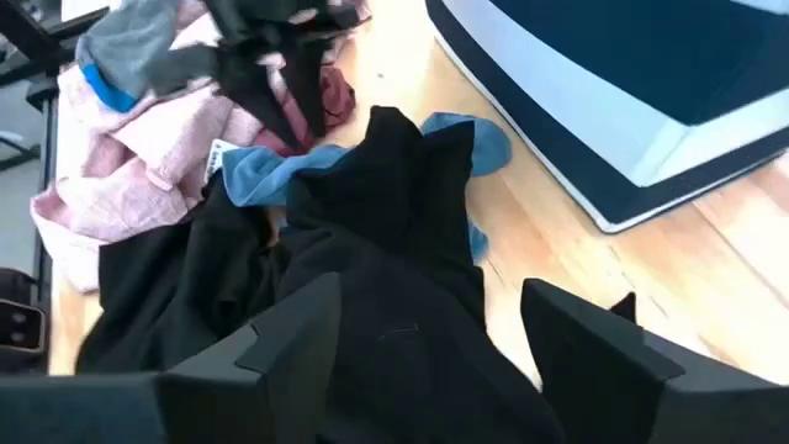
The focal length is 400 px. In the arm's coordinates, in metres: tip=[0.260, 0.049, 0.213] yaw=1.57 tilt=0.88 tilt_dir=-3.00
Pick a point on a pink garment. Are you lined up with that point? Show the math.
Pink garment: at (127, 191)
Going straight down, the gripper lands at: (458, 383)
Offset right in the image ≈ -0.293 m
Offset up in the image ≈ 0.171 m
Image right, in the arm's axes = (cos(yaw), sin(yaw)) = (cos(1.57), sin(1.57)) = (0.001, 1.000)
Image up, in the arm's axes = (-sin(yaw), cos(yaw)) = (-1.000, 0.001)
Move = offset right · image right + offset up · image up = -0.293 · (0.001, 1.000) + 0.171 · (-1.000, 0.001) = (-0.171, -0.293) m
Goal = tip + move = (0.260, 0.049) + (-0.171, -0.293) = (0.089, -0.244) m
Length of the move = √((-0.171)² + (-0.293)²) = 0.339 m
Lined up (within 0.02 m)? 0.339 ≥ 0.02, so no
